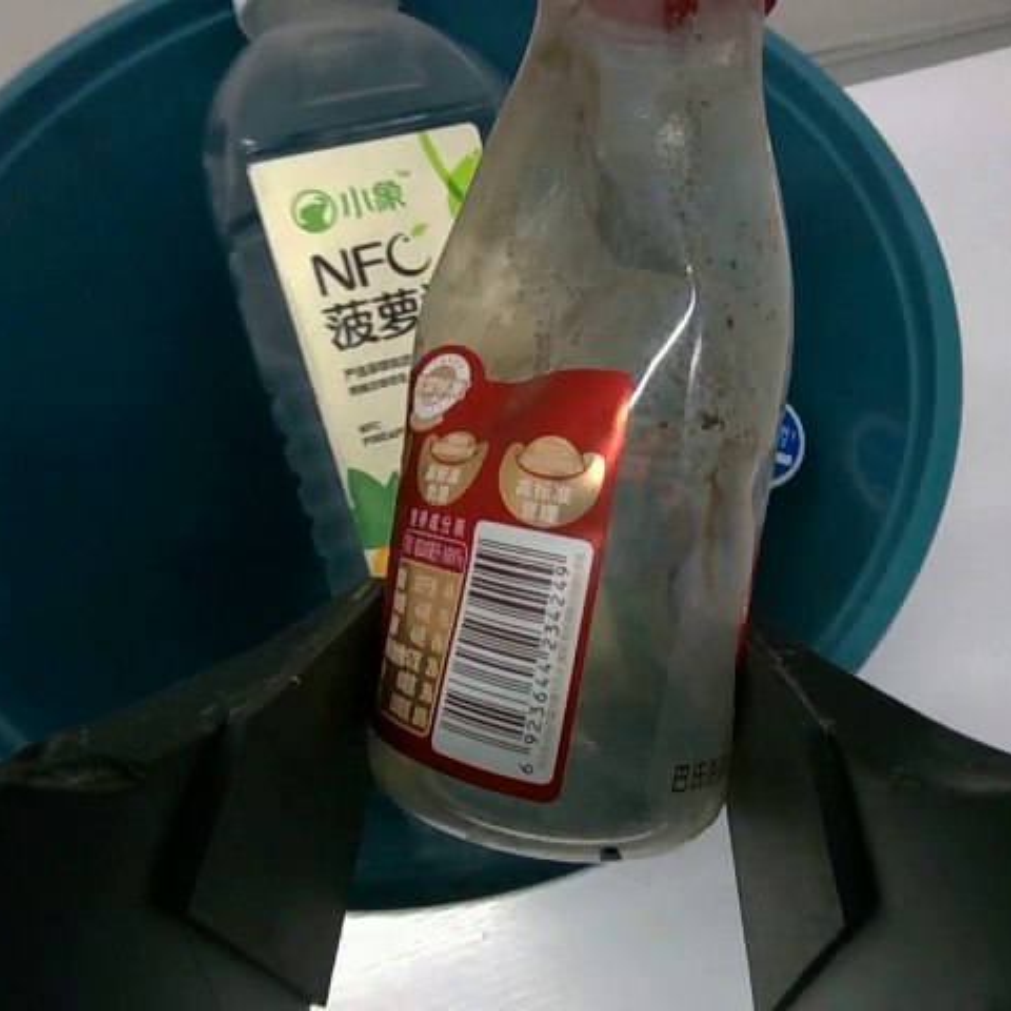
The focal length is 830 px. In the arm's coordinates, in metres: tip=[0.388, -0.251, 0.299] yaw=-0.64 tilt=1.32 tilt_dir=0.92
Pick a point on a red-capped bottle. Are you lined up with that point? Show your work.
Red-capped bottle: at (599, 373)
Going straight down, the gripper lands at: (549, 605)
Gap right in the picture ≈ 0.006 m
Gap up in the picture ≈ 0.011 m
Picture right, in the arm's axes = (cos(yaw), sin(yaw)) = (cos(-0.64), sin(-0.64)) = (0.802, -0.597)
Picture up, in the arm's axes = (-sin(yaw), cos(yaw)) = (0.597, 0.802)
Move = gap right × picture right + gap up × picture up = 0.006 × (0.802, -0.597) + 0.011 × (0.597, 0.802) = (0.011, 0.005) m
Target = tip + move = (0.388, -0.251) + (0.011, 0.005) = (0.399, -0.246) m
Distance to move = √(0.011² + 0.005²) = 0.012 m
Lined up (within 0.02 m)? 0.012 < 0.02, so yes
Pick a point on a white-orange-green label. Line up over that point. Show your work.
White-orange-green label: at (357, 215)
Going straight down, the gripper lands at: (549, 605)
Gap right in the picture ≈ -0.049 m
Gap up in the picture ≈ 0.096 m
Picture right, in the arm's axes = (cos(yaw), sin(yaw)) = (cos(-0.64), sin(-0.64)) = (0.802, -0.597)
Picture up, in the arm's axes = (-sin(yaw), cos(yaw)) = (0.597, 0.802)
Move = gap right × picture right + gap up × picture up = -0.049 × (0.802, -0.597) + 0.096 × (0.597, 0.802) = (0.018, 0.106) m
Target = tip + move = (0.388, -0.251) + (0.018, 0.106) = (0.406, -0.145) m
Distance to move = √(0.018² + 0.106²) = 0.108 m
Lined up to begin with (within 0.02 m)? 0.108 ≥ 0.02, so no
